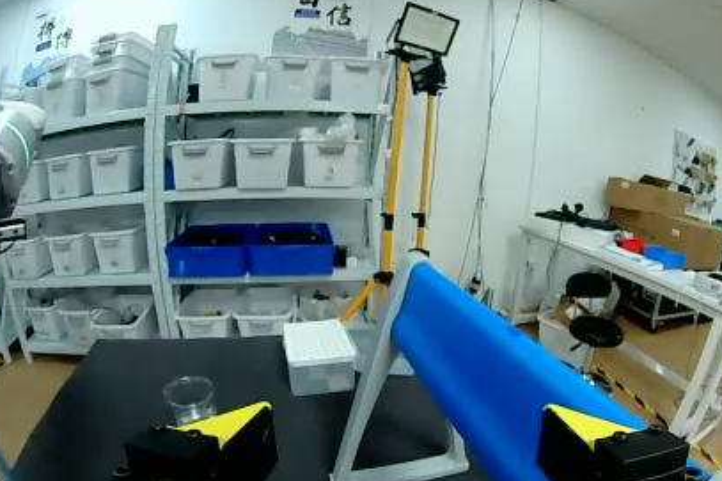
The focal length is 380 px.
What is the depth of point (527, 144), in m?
2.600
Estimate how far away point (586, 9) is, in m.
2.271
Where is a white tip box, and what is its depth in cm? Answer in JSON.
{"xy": [318, 355], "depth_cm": 53.9}
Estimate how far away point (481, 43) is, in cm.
224.3
